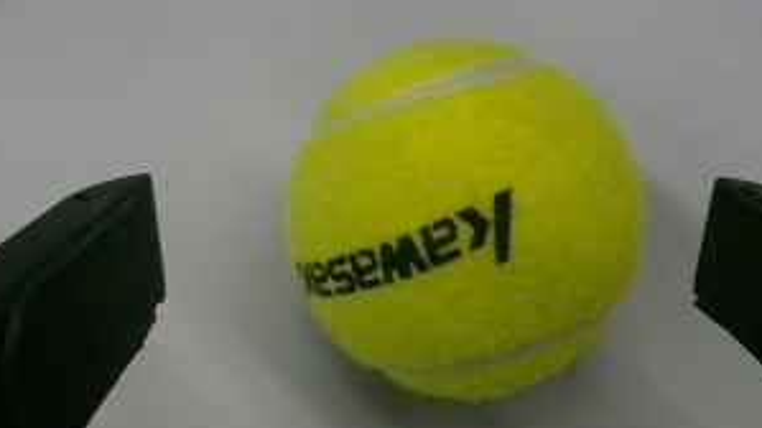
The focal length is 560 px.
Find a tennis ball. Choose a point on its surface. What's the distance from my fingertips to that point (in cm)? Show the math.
Where the fingertips would meet: at (425, 192), depth ≈ 11.2 cm
Tennis ball: at (462, 212), depth ≈ 7.6 cm
Ahead = object depth − fingertip depth = 7.6 − 11.2 = -3.6 cm
Right of the fingertips ≈ 0.2 cm
Down from the fingertips ≈ 0.1 cm
Total distance = √(ahead² + right² + down²) = √((-3.6)² + 0.2² + 0.1²) = 3.6 cm
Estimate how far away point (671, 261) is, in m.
0.134
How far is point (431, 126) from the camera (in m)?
0.081
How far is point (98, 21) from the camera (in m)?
0.180
